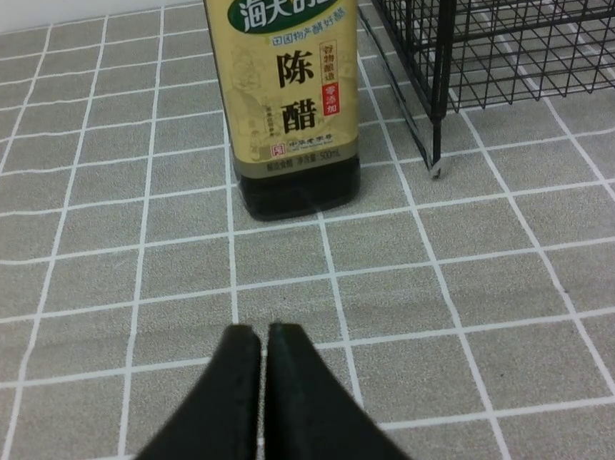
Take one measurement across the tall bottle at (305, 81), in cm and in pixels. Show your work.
Physical span ≈ 6.2 cm
Edges: (219, 83), (357, 80)
Span in pixels = √((357 - 219)² + (83 - 80)²) = 138 px
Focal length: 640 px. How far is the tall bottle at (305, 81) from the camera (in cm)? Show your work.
Depth = focal length · physical span / span in pixels = 640 · 6.2 / 138 = 28.8 cm
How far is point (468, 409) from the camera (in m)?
0.255
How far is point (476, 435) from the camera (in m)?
0.247
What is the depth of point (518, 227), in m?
0.322
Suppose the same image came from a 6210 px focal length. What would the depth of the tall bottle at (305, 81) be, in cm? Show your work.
Depth = focal length · physical span / span in pixels = 6210 · 6.2 / 138 = 279.0 cm
